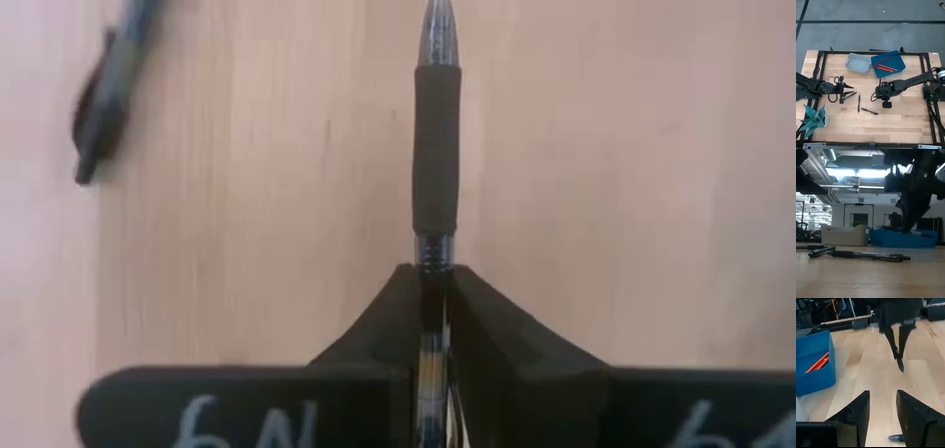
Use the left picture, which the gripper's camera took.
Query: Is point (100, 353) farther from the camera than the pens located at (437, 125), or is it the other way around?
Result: point (100, 353)
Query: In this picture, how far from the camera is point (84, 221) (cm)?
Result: 15.0 centimetres
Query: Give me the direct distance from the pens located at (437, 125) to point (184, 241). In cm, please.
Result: 11.3 centimetres
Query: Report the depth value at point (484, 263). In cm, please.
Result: 15.6 centimetres
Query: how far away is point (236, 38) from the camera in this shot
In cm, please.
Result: 14.8 centimetres
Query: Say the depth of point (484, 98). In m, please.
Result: 0.152 metres
